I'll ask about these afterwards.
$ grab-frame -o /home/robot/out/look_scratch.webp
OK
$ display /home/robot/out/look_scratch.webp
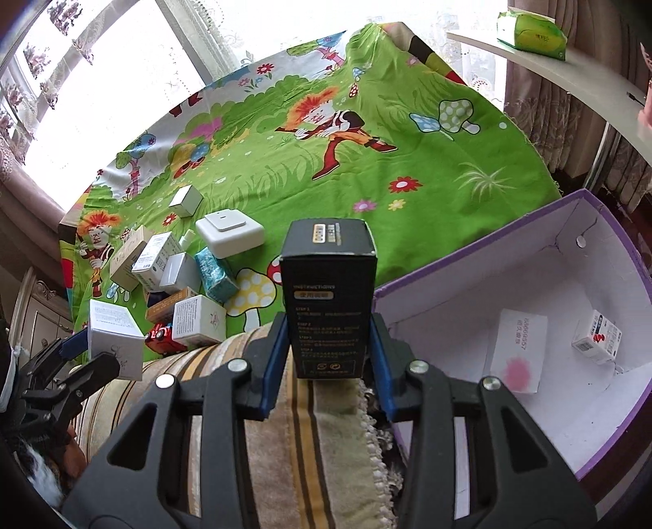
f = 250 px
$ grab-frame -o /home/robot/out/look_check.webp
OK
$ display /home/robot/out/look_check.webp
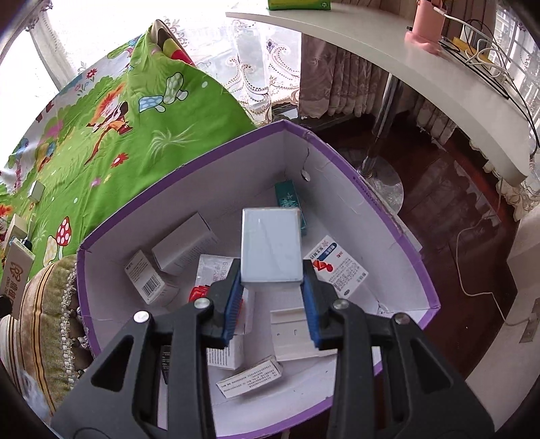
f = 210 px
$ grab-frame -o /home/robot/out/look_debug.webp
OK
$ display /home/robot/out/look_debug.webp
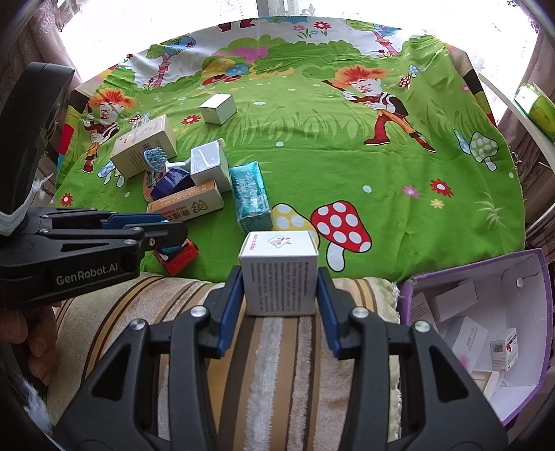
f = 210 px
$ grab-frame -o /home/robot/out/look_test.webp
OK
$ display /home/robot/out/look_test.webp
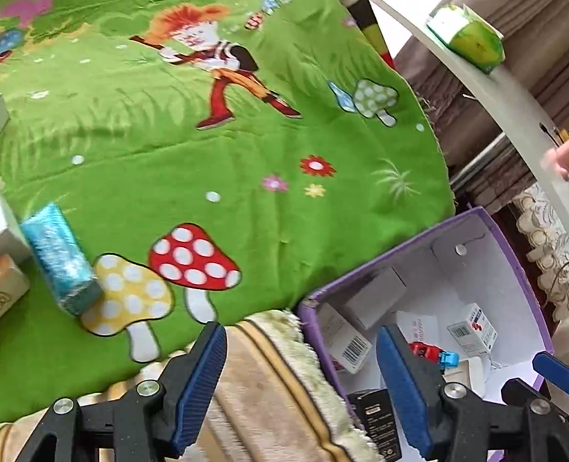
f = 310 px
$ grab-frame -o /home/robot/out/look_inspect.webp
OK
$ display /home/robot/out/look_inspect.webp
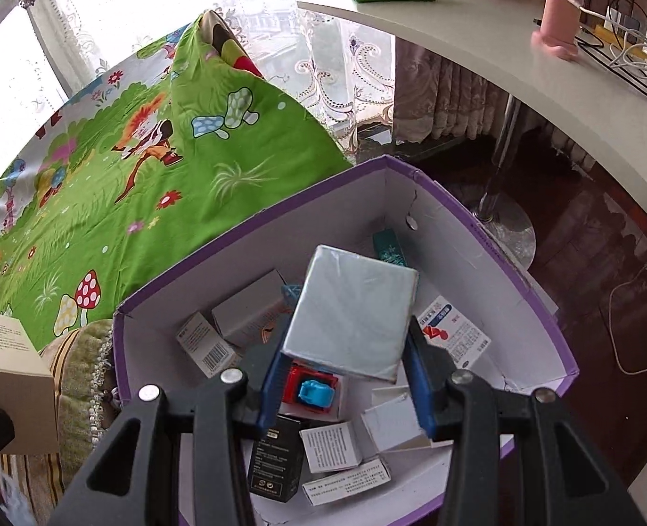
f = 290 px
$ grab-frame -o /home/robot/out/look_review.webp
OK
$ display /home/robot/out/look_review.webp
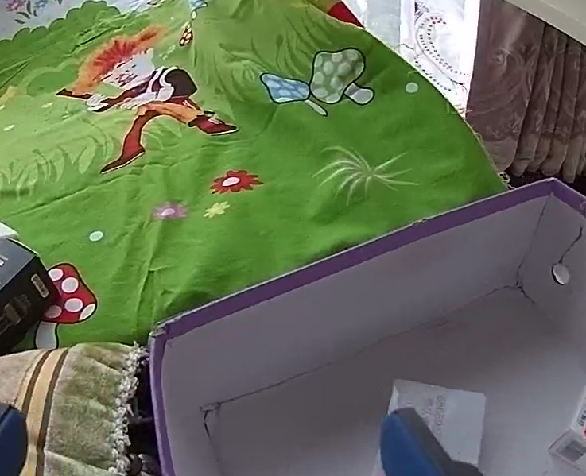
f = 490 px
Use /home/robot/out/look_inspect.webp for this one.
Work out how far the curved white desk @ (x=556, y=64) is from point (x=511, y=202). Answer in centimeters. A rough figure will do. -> 85 cm.
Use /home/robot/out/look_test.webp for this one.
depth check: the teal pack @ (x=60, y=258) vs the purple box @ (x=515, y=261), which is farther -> The purple box.
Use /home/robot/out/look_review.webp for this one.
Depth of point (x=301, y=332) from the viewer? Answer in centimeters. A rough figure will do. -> 31 cm.
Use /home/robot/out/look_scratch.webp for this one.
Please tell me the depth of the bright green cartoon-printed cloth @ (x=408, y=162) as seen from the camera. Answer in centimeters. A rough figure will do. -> 28 cm.
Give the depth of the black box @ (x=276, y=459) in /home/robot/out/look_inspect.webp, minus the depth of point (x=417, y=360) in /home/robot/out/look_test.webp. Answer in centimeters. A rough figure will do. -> 12 cm.
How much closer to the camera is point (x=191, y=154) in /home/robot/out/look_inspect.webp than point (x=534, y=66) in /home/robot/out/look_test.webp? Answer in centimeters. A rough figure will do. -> 42 cm.
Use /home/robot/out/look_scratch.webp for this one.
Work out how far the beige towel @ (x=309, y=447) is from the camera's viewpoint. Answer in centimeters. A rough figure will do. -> 10 cm.
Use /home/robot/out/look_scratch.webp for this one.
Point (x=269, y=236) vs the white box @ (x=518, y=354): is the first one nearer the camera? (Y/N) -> N.
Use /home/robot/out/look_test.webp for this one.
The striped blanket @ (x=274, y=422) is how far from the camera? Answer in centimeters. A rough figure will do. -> 12 cm.
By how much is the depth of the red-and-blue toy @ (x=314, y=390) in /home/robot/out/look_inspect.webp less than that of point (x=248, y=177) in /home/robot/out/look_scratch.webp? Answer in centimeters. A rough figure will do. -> 17 cm.
